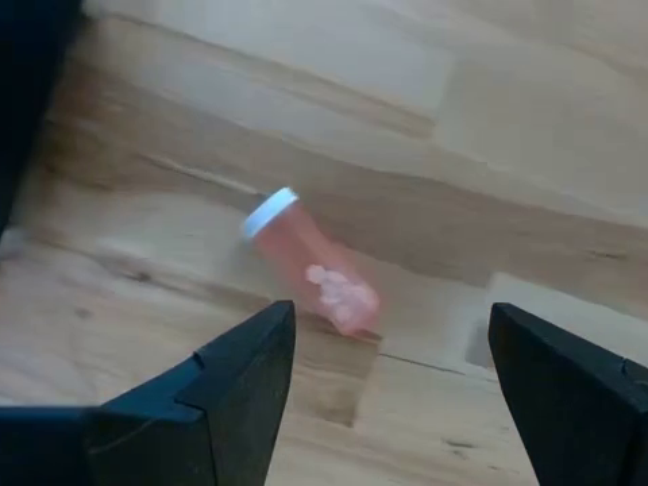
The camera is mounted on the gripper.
hand lined up w/ the pink bottle at (335, 292) to within 3 cm?
Answer:
no
Find the distance between the pink bottle at (335, 292) and the camera. Give it in cm.
Answer:
20.2
Work out how far the gripper fingertips are from the white cap at (281, 200). Give it in cm.
Answer:
10.2
